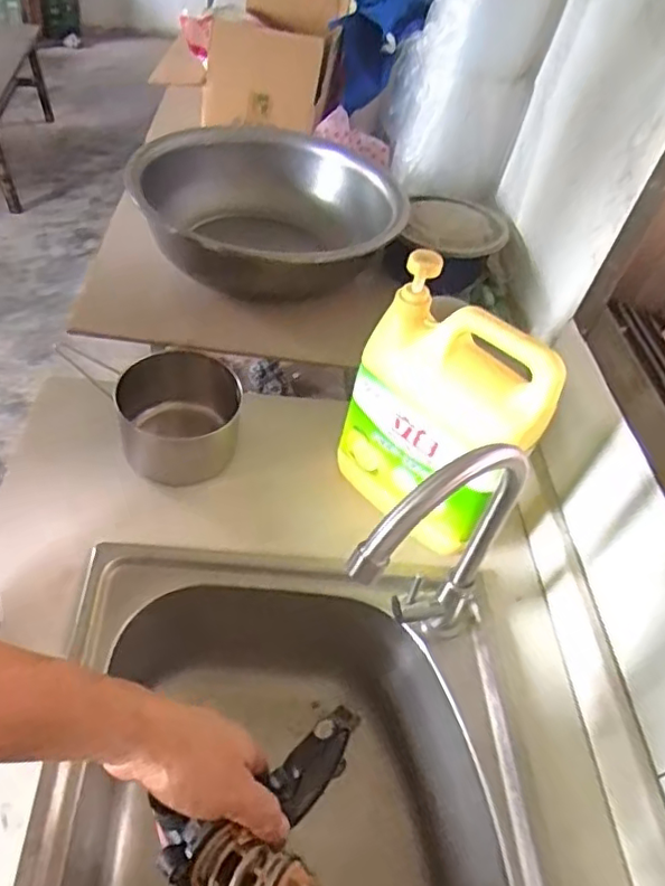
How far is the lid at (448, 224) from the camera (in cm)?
95.1
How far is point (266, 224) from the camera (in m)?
0.90
